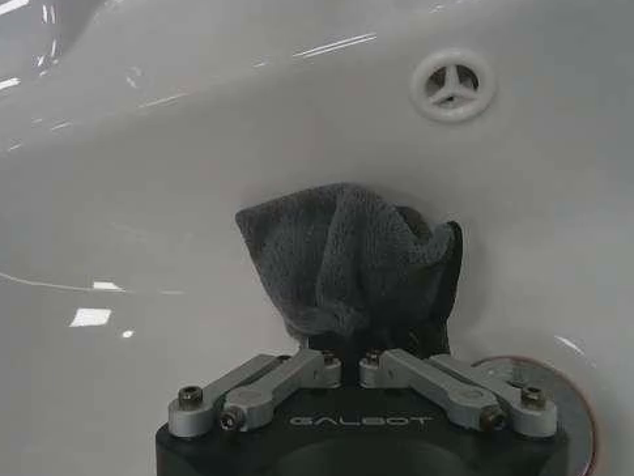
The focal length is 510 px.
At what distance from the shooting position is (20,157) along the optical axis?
24.8 centimetres

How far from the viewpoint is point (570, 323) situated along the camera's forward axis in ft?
0.69

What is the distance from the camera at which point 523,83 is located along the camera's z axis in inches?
7.09

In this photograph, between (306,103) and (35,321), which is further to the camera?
(35,321)

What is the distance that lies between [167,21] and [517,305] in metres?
0.20

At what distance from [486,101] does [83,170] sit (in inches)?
7.28

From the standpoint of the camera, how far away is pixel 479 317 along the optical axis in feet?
0.73

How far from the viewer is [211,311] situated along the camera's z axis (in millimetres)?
265

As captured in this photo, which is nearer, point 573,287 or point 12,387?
point 573,287

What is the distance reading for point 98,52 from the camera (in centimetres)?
23.8

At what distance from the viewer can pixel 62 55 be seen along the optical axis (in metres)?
0.25

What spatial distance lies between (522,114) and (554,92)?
0.043 feet

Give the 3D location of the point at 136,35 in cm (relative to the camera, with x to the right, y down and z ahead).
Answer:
(-8.5, -9.6, 23.7)

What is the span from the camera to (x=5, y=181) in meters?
0.25

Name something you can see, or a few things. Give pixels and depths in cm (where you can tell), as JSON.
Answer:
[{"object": "washbasin", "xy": [77, 170], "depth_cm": 24.4}, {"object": "towel", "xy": [344, 263]}]

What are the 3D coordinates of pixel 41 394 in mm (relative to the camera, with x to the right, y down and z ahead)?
(-153, 87, 283)

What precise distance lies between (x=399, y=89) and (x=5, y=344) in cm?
25.1
